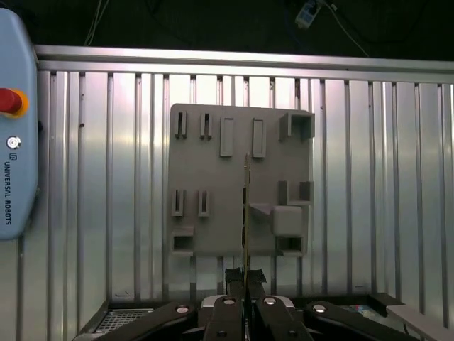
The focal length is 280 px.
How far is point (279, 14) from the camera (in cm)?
129.0
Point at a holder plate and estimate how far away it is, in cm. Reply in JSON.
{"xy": [213, 178], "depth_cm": 40.5}
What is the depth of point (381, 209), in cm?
43.3
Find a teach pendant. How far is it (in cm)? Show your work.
Position in the image: (14, 121)
Edges: (19, 18), (19, 236)
Apparent span = 236 - 18 = 218 px
Real span ≈ 28.0 cm
Distance = focal length × real span / apparent span = 280 × 28.0 / 218 = 36.0 cm
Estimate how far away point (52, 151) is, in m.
0.396
